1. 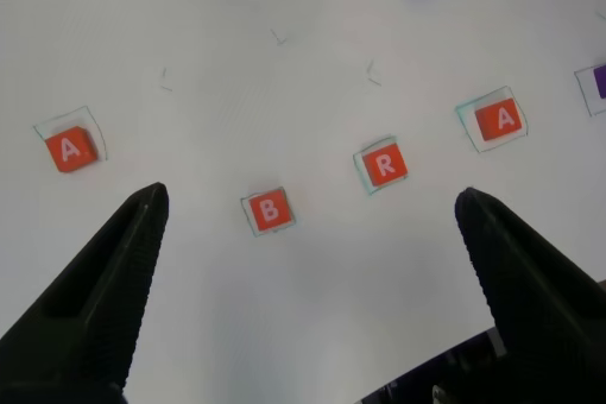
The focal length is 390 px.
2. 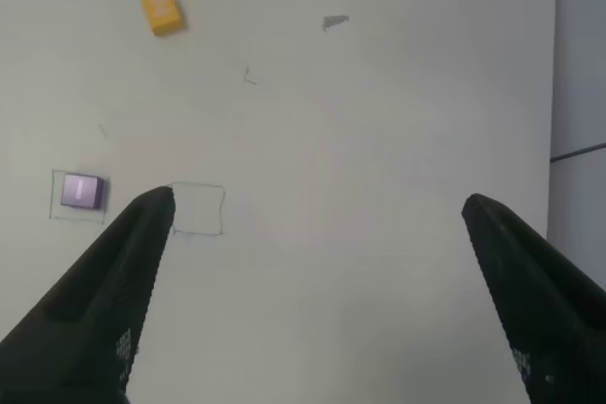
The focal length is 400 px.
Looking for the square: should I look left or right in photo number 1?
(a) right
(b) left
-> (a) right
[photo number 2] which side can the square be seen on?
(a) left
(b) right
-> (a) left
